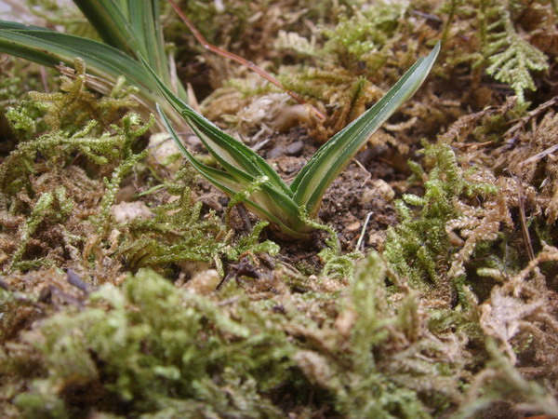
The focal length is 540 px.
The physical width of the young plant shoot seen at (x=311, y=177) comes out to 4.4 cm.
The real-world length of the narrow grass-like leaf seen at (x=355, y=138) comes to approximately 3.7 cm.
Along the camera's viewing axis, the narrow grass-like leaf seen at (x=355, y=138) is 9.3 cm out.
